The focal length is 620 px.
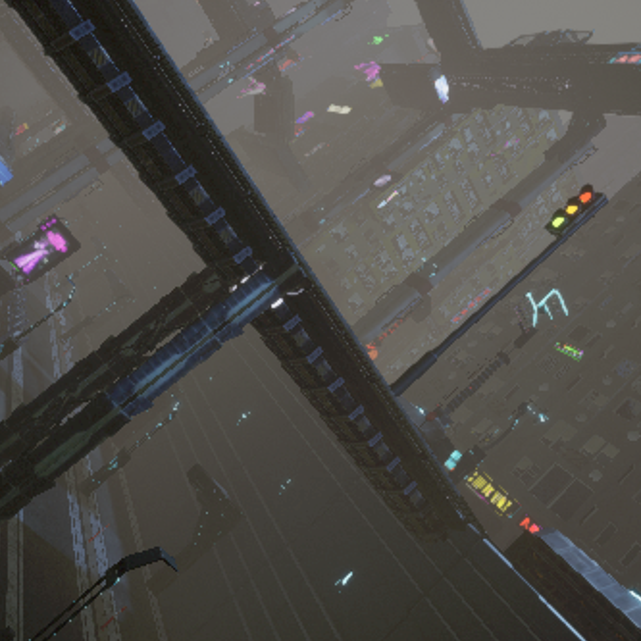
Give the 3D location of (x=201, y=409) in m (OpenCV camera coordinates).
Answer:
(-7.04, 4.92, 37.93)

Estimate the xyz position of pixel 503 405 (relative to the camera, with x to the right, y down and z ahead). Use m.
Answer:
(11.29, 4.90, 39.33)

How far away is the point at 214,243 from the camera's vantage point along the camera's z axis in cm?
1659

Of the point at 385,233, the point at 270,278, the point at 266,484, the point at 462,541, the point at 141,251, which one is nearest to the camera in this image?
the point at 270,278

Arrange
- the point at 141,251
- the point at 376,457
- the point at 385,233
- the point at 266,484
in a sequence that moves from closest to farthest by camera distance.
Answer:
the point at 376,457
the point at 266,484
the point at 141,251
the point at 385,233

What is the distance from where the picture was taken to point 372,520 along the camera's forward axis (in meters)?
26.4

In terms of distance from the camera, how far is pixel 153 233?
66.0 metres

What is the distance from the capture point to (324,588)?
25.7 metres

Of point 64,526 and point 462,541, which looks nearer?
point 462,541

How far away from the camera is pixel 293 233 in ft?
190

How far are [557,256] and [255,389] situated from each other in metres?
25.4

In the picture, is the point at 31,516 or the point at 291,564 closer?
the point at 31,516

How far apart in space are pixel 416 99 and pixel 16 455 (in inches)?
2294

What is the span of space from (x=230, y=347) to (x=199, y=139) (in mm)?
27478

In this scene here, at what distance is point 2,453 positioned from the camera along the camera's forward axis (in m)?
18.4

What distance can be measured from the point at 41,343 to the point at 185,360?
87.1ft

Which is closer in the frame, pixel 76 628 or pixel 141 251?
pixel 76 628

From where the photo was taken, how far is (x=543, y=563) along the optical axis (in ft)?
74.2

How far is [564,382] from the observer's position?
126ft

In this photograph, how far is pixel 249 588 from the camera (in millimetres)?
27224

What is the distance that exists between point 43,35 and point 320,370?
38.2ft

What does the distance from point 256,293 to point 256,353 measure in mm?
22379

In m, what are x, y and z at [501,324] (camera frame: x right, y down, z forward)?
(12.95, -0.01, 44.61)
